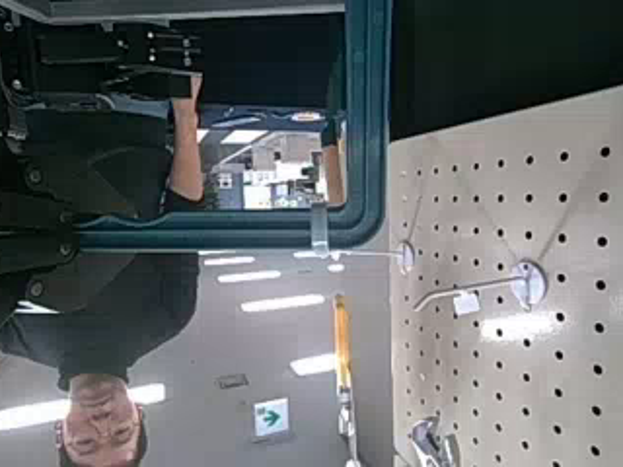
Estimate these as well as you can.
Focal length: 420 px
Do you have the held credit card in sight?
no
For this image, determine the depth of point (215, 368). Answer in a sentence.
The range from the camera to point (215, 368) is 3305 millimeters.
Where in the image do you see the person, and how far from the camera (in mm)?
(98, 370), 1121 millimeters
